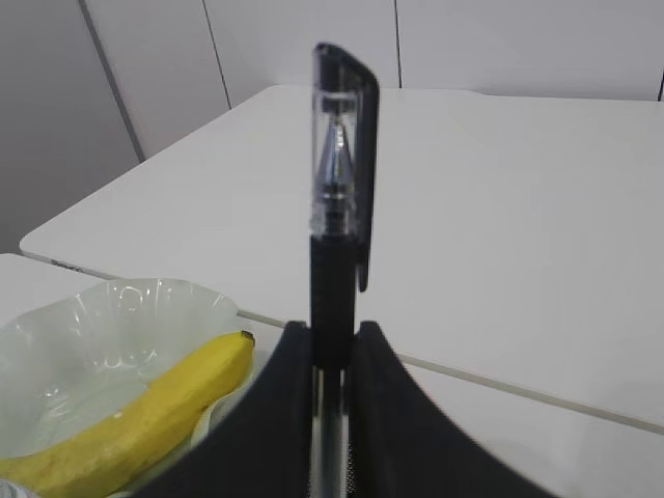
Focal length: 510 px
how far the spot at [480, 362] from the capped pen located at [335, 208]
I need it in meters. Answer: 0.322 m
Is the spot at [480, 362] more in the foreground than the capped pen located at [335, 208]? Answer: no
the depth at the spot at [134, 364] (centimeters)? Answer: 42.2 cm
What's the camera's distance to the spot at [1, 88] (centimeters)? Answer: 112.3 cm
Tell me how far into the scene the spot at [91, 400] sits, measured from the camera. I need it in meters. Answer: 0.398 m
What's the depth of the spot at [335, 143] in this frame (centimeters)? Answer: 9.9 cm
